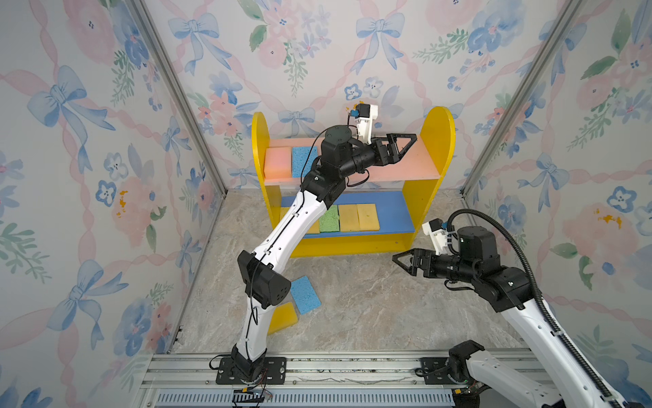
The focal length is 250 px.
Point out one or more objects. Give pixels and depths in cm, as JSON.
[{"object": "pink orange sponge", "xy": [279, 159], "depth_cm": 70.5}, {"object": "pale yellow sponge underneath", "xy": [349, 220], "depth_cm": 91.7}, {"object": "small yellow sponge", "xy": [368, 218], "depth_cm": 92.2}, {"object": "aluminium mounting rail frame", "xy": [315, 378], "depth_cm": 74.6}]
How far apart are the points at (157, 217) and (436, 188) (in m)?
0.856
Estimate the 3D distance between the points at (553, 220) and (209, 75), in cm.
120.4
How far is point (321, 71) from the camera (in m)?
0.860
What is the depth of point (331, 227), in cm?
89.8
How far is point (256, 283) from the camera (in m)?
0.547
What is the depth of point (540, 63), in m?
0.800
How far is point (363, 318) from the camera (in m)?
0.858
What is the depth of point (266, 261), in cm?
50.3
